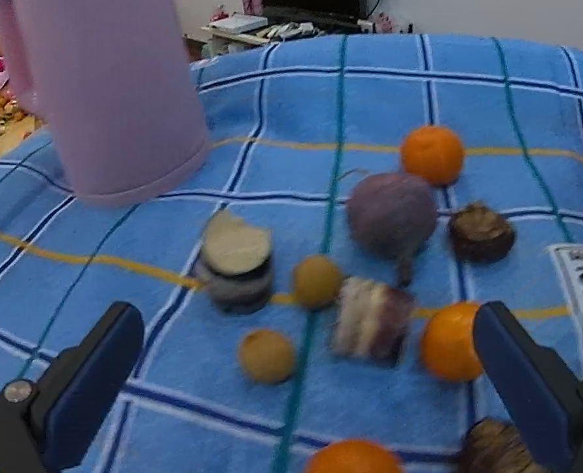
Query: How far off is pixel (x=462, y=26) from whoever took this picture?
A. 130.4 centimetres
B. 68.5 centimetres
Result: A
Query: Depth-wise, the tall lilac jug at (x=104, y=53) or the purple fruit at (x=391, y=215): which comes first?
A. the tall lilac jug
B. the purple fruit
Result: B
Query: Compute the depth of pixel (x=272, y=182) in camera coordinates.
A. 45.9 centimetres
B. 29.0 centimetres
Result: B
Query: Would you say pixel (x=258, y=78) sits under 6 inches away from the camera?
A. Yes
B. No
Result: B
